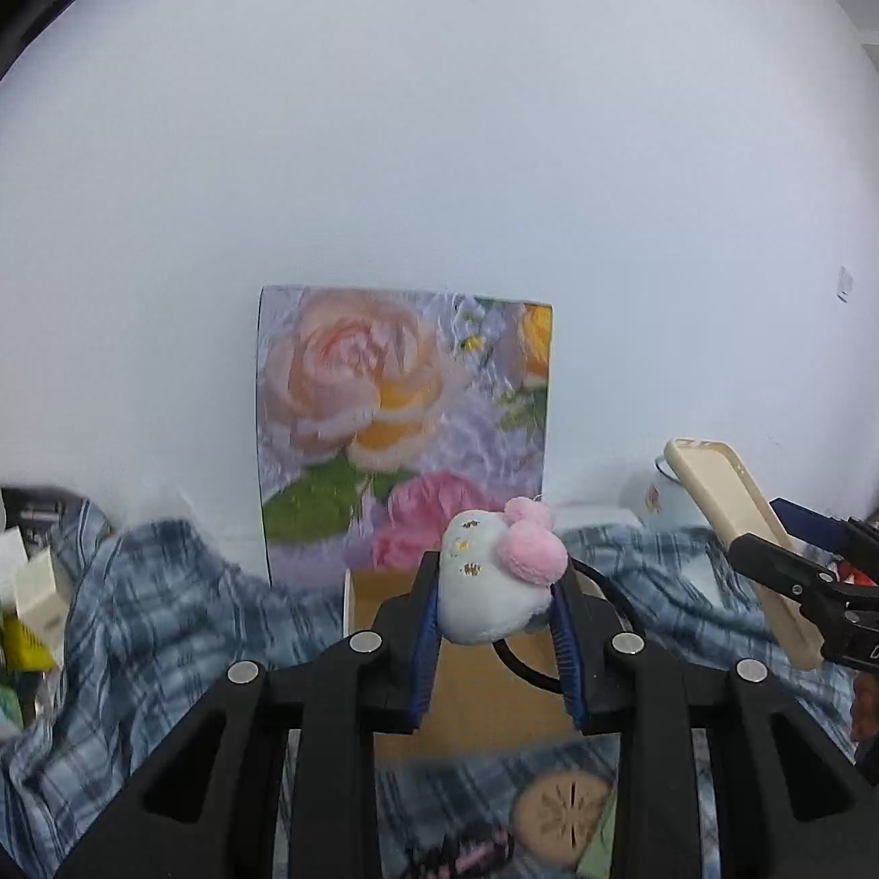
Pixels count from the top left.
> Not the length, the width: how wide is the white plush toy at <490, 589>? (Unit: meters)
~0.03 meters
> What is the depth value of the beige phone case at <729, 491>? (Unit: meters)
~0.21 meters
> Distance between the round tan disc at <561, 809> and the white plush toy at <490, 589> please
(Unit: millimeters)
~251 millimeters
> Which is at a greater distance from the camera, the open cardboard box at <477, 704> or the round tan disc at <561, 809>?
The open cardboard box
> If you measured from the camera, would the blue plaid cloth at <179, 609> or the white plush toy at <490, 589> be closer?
The white plush toy
